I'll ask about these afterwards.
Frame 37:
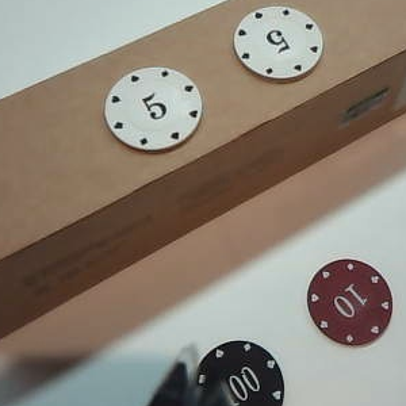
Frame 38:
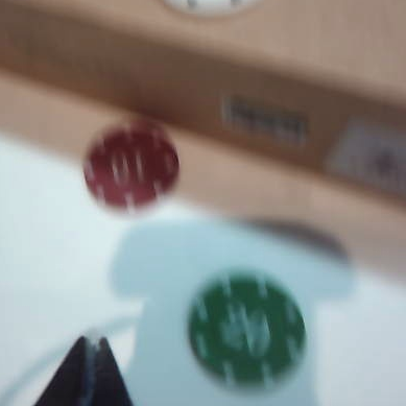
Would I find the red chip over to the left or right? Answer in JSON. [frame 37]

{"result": "right"}

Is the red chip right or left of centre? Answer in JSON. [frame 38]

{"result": "left"}

